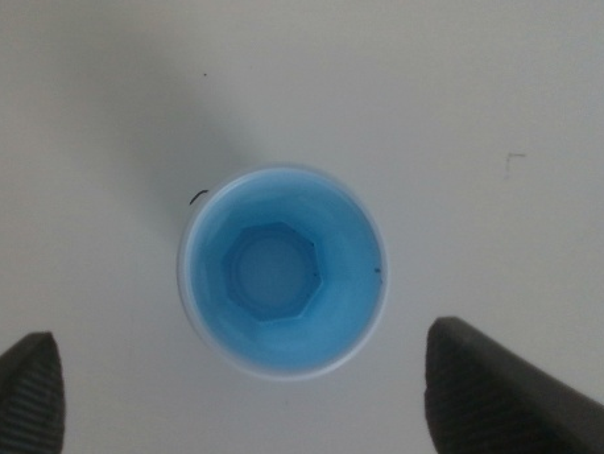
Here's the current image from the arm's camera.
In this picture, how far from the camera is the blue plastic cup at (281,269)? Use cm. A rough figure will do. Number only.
28

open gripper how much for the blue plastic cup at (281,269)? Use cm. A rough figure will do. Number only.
7

